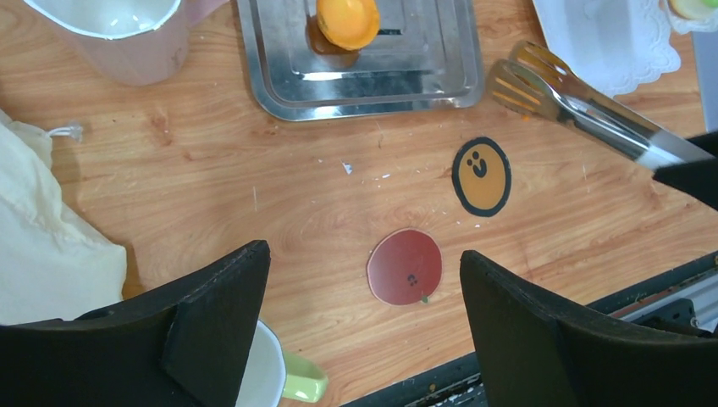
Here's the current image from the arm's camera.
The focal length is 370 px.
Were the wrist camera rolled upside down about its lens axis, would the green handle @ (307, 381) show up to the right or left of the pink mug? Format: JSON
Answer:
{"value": "left"}
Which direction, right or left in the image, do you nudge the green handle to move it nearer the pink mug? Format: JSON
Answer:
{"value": "left"}
